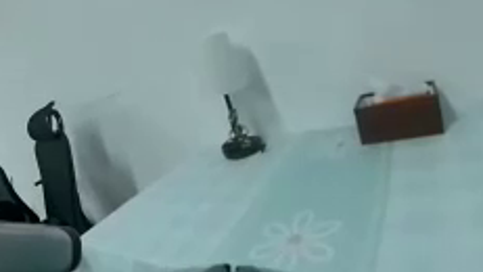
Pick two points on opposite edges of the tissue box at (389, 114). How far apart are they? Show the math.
True size ~ 19.8 cm
Endpoints: (356, 120), (441, 106)
Size in pixels = sqrt((441 - 356)**2 + (120 - 106)**2) = 86 px
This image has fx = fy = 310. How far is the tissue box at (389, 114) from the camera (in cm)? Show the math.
Depth = focal length * true size / size in pixels = 310 * 19.8 / 86 = 71.4 cm
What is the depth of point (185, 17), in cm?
106.9
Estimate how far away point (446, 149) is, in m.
0.575
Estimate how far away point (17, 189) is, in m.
2.529
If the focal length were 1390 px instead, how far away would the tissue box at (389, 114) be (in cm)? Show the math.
Depth = focal length * true size / size in pixels = 1390 * 19.8 / 86 = 320.0 cm
